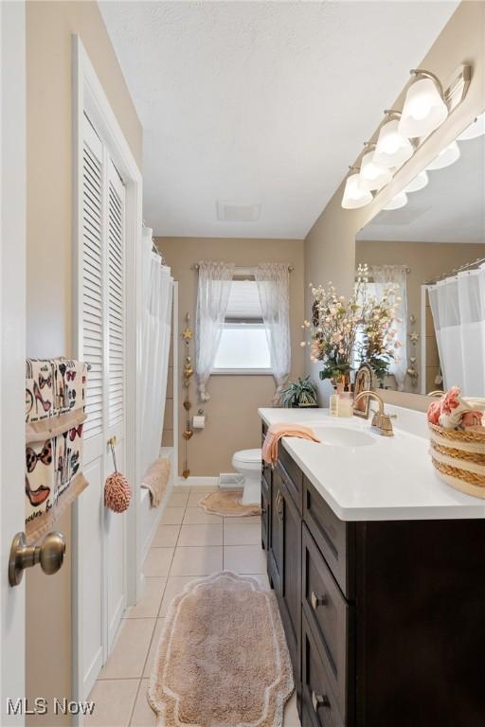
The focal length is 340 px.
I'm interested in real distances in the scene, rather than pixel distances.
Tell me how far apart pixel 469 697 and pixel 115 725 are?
1153 mm

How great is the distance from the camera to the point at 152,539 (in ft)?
7.76

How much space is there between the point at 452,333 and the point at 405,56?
120cm

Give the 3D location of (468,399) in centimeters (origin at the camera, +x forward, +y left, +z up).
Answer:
(102, -69, -11)

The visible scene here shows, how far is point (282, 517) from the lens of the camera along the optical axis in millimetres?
1489

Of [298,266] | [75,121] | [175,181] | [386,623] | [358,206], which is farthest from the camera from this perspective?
[298,266]

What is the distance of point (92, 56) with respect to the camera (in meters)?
1.20

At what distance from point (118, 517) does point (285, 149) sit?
224cm

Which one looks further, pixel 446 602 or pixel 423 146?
pixel 423 146

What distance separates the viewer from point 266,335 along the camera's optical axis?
343 cm

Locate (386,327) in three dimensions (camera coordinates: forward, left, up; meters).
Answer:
(1.73, -0.74, 0.19)

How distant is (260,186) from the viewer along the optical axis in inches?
96.2

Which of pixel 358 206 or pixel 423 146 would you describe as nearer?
pixel 423 146

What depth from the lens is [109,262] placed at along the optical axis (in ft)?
4.71

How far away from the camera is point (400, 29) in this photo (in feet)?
4.31

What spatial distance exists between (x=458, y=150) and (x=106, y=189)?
4.47 ft

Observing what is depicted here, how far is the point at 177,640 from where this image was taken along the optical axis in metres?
1.48

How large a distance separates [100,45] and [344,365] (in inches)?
74.5

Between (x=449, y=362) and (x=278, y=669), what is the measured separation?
1.40 meters

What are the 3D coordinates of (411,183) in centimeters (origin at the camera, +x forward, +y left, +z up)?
(151, -76, 81)

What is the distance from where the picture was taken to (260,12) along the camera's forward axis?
126 centimetres

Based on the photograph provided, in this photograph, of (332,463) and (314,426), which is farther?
(314,426)

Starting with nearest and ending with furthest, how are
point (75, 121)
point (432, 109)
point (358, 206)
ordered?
point (75, 121), point (432, 109), point (358, 206)
